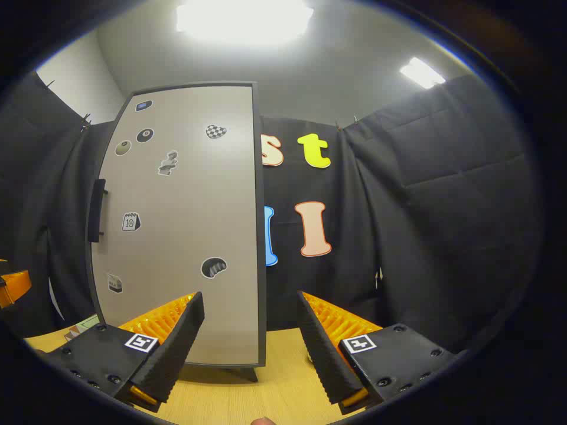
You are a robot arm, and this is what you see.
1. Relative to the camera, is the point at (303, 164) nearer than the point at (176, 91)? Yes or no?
No.
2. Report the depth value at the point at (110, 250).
The point at (110, 250) sits about 24.9 cm away.
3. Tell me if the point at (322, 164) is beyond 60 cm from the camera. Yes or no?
Yes.
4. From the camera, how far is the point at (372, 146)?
About 92.3 cm.
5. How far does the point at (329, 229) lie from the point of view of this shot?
Approximately 109.1 cm.
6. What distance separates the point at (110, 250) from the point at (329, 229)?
They're about 104.0 cm apart.
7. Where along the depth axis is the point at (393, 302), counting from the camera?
Approximately 66.8 cm.
